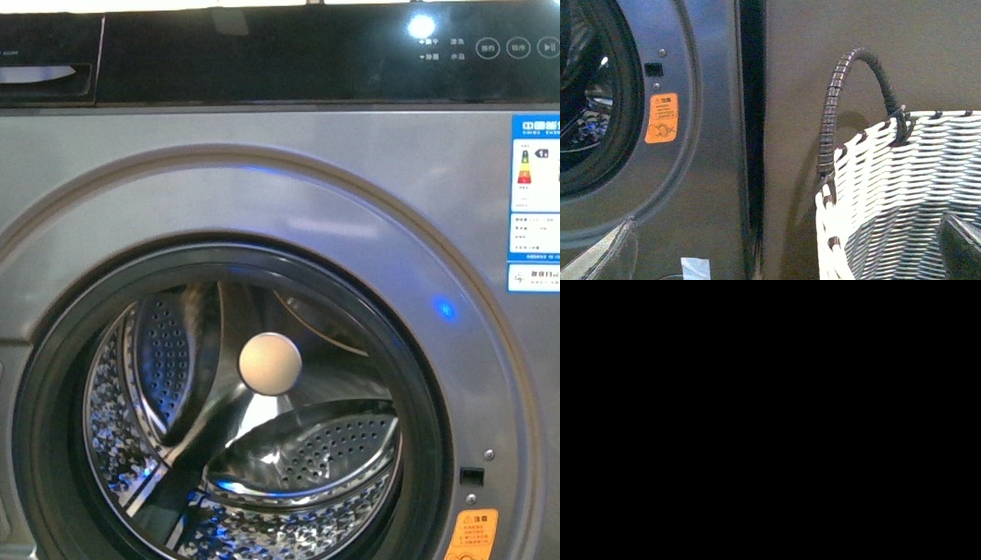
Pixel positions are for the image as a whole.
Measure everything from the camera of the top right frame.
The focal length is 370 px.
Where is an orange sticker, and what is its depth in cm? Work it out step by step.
Position in the image: (662, 119)
Edge pixels: (649, 116), (678, 120)
Span in pixels = √((678 - 649)² + (120 - 116)²) = 29 px
Physical span ≈ 3.3 cm
Distance from the camera = focal length × physical span / span in pixels = 370 × 3.3 / 29 = 42.1 cm
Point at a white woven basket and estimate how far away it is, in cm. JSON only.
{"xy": [933, 167], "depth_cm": 40.3}
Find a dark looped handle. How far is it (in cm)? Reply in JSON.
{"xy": [830, 119], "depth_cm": 27.0}
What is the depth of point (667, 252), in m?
0.530
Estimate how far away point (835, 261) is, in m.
0.205
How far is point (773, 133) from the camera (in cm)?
43.4
